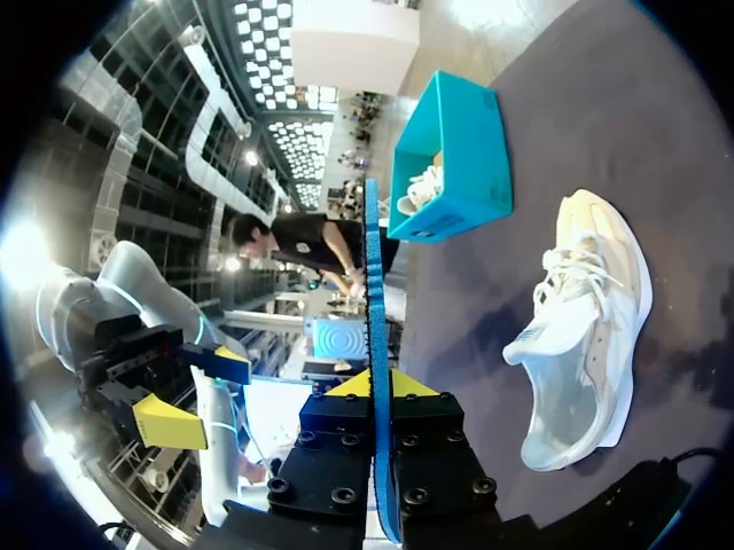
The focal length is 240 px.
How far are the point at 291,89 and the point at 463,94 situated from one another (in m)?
7.362

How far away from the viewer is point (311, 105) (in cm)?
567.7

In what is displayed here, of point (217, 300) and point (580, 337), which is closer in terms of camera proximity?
point (580, 337)

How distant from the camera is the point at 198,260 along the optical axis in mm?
4978

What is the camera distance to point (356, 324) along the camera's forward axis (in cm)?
329.6

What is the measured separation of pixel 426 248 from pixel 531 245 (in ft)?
1.500

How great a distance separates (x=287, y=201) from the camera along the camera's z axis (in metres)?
7.331

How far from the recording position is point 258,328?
6402mm

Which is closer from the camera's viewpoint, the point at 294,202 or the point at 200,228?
the point at 200,228

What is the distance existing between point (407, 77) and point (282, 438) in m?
6.487

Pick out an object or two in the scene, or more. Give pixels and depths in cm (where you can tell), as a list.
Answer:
- shoe (586, 334): 12.0 cm
- insole (371, 264)

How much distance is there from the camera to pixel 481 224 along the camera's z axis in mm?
452

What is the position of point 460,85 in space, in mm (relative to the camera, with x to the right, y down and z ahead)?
(153, -389, 342)

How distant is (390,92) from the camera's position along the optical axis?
4.600m

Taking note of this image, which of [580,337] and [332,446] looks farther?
[580,337]

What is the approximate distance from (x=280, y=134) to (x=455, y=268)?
8.243m

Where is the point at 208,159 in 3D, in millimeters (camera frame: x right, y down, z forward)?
(-4456, -3108, 4368)

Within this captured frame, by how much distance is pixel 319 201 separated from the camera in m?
7.041
